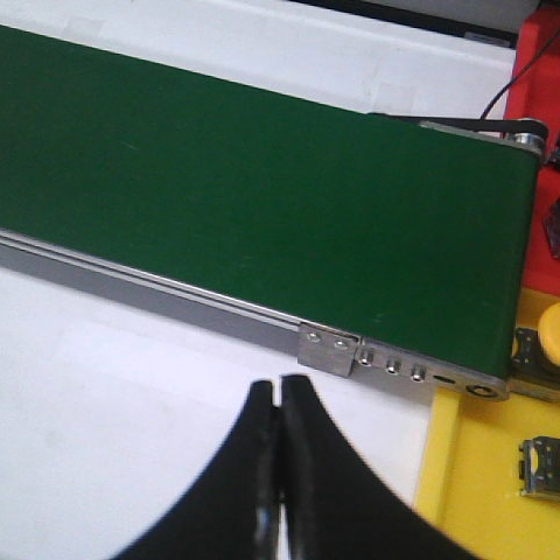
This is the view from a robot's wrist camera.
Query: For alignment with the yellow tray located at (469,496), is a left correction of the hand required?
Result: no
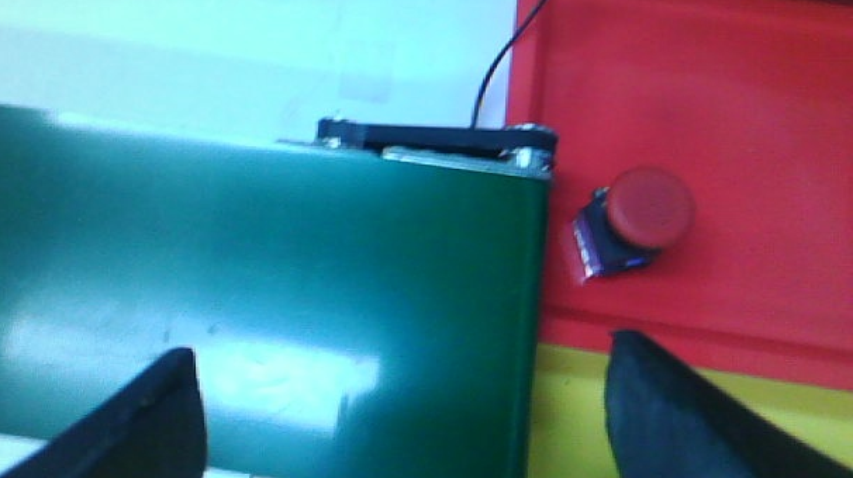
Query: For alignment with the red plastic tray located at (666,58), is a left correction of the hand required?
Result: no
